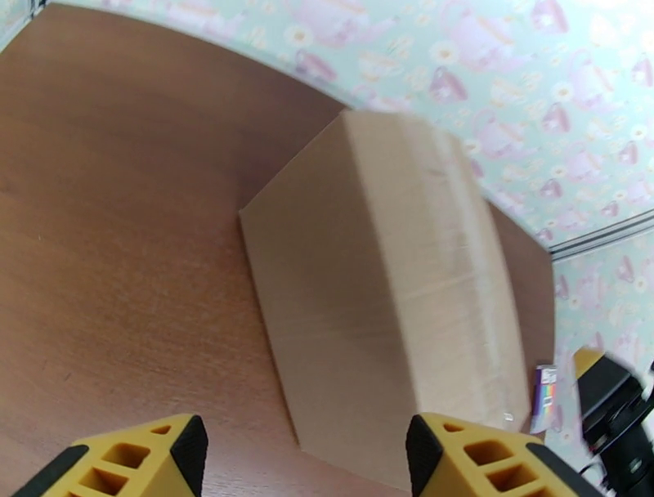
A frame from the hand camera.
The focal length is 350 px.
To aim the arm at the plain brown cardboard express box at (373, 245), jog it 3.2 centimetres to the right and 0.6 centimetres up.
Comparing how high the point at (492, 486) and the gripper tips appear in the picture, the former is lower.
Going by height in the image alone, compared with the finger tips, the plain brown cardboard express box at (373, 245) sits higher.
